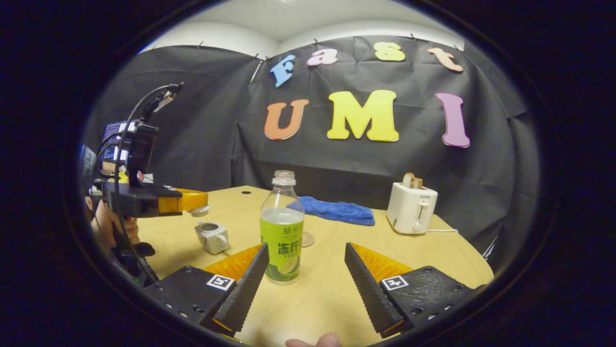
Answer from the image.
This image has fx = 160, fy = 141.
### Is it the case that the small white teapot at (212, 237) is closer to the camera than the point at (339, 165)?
Yep

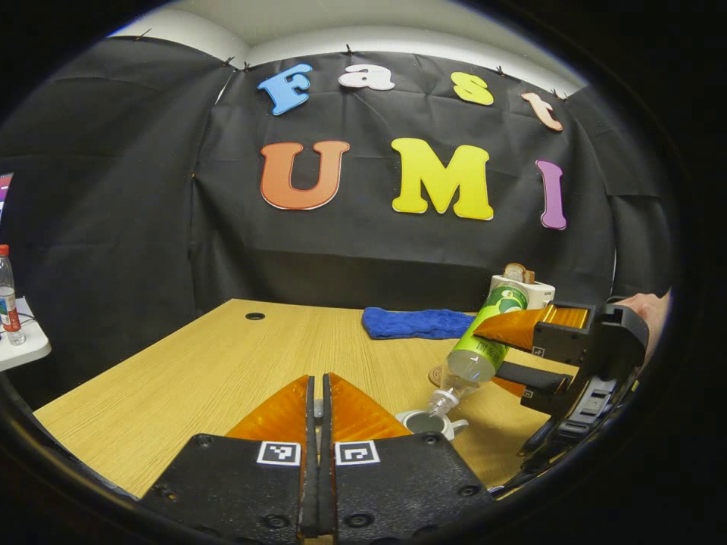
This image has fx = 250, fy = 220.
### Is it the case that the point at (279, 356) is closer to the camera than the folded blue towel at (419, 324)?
Yep

